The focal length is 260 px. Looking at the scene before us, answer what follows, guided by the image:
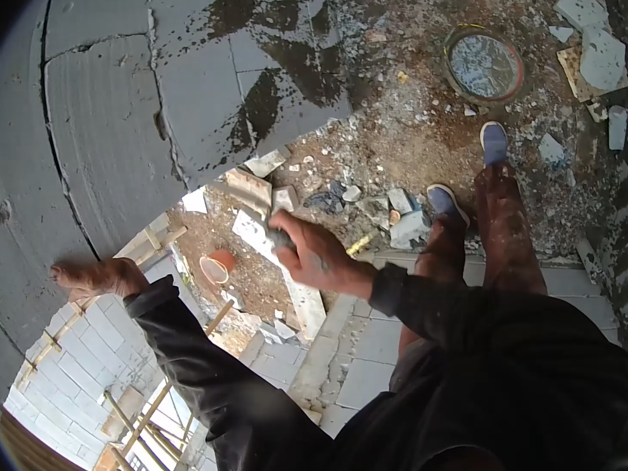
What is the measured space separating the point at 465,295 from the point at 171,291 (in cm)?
42.5

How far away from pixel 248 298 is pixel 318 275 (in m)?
1.93

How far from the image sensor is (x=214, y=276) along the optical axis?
6.163 feet

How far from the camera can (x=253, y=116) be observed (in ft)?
1.77

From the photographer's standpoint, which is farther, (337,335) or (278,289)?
(278,289)

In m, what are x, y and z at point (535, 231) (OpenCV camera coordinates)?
(1.030, -0.027, 0.916)

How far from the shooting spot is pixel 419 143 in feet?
3.21

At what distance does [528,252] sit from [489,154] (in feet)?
1.57

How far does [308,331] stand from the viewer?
1.82 meters

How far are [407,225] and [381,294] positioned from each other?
89.3 centimetres

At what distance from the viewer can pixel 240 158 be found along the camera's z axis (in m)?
0.53

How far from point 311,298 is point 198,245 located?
3.516 ft

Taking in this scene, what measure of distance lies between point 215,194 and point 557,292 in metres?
1.99

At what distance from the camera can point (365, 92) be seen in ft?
3.15

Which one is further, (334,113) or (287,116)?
(334,113)

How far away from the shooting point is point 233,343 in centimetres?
294.4

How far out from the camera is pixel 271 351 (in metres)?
2.26

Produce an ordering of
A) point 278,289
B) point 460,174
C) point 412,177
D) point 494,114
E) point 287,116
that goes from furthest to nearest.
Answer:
point 278,289 > point 412,177 > point 460,174 > point 494,114 > point 287,116

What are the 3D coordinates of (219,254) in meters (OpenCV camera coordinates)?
(-0.689, 0.130, 1.829)

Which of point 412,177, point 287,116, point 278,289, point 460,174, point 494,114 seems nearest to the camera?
point 287,116

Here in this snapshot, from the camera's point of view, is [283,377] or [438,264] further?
[283,377]

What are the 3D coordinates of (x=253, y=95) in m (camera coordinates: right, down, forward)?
(-0.148, -0.313, 0.528)

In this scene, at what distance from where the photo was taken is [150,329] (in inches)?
12.22
